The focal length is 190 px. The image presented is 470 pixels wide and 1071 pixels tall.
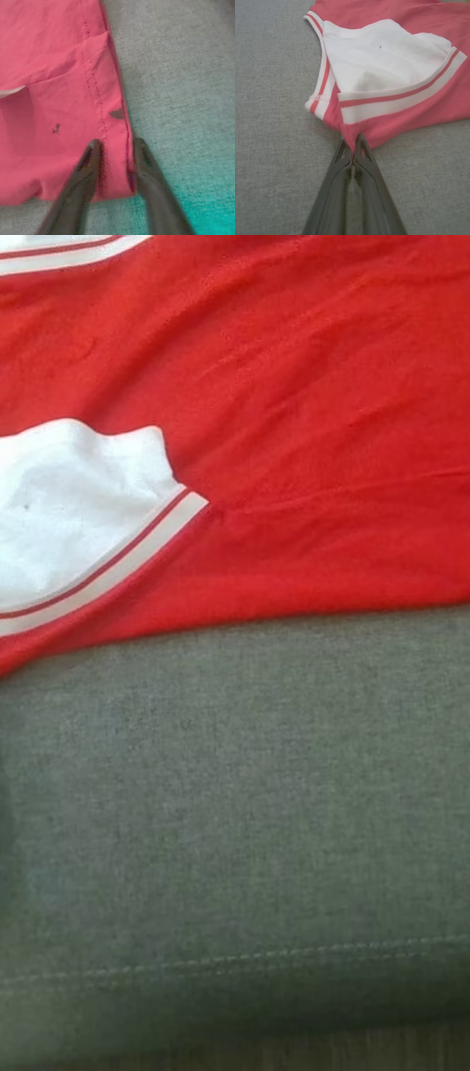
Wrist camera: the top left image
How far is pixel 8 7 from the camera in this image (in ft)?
0.57

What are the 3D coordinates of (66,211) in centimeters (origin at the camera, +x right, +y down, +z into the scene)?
(-1.7, 3.2, 6.0)

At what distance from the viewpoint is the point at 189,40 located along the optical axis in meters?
0.12

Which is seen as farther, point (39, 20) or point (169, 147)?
point (39, 20)

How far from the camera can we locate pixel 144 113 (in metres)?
0.10

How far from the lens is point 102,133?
3.89 inches

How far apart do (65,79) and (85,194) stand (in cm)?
7.1

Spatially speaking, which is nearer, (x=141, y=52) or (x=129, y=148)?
(x=129, y=148)

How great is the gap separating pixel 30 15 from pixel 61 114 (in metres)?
0.10

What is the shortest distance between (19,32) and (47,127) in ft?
0.31

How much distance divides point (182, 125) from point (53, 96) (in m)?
0.08

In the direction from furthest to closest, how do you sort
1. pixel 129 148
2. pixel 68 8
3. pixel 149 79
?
pixel 68 8
pixel 149 79
pixel 129 148

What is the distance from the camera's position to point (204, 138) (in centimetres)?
9.1

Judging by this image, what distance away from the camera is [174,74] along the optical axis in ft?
0.36

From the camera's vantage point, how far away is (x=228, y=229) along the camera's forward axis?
75 mm

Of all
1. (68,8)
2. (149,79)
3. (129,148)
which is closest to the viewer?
(129,148)

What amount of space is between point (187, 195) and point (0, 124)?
119 mm

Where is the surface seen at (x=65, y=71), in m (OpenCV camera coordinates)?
(-0.033, -0.028, 0.117)

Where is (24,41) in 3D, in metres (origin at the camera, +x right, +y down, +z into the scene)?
(-0.073, -0.060, 0.147)

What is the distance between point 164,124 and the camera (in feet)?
0.33

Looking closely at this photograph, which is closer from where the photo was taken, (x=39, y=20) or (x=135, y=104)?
(x=135, y=104)

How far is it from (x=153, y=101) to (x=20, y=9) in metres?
0.15

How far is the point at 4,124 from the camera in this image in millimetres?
118
